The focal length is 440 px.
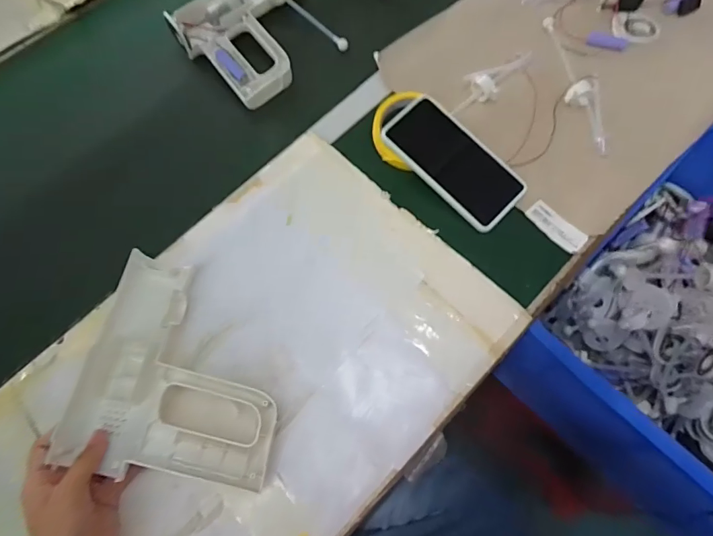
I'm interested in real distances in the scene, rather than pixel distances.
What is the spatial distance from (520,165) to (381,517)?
451mm

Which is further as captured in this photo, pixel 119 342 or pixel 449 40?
pixel 449 40

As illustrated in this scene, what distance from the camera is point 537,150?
52.9 cm

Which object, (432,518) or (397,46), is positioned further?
(397,46)

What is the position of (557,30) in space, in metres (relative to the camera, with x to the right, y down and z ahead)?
(0.272, -0.321, 0.590)

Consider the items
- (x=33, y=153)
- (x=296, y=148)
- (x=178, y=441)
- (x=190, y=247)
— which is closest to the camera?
(x=178, y=441)

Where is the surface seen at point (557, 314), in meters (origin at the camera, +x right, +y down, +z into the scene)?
(0.314, 0.073, 0.681)

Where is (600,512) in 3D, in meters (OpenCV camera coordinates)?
(0.605, 0.605, 1.083)

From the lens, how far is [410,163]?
50.6 cm

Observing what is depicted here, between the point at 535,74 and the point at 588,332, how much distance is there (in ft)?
1.186

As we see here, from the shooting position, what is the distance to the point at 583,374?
490 millimetres

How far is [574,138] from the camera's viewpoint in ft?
1.729

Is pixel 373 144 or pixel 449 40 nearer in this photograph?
pixel 373 144

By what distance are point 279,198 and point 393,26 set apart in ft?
1.092

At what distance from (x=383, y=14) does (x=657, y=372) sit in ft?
2.056

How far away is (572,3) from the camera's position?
600 mm

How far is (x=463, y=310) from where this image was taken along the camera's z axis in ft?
1.554

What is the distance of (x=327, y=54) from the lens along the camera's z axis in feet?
2.001

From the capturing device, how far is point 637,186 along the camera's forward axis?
0.498 metres

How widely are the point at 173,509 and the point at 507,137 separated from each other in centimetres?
54.4

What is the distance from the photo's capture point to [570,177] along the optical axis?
1.688 feet

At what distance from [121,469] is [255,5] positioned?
59.5cm

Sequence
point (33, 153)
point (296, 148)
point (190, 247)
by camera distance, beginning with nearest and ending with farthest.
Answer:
point (190, 247), point (296, 148), point (33, 153)
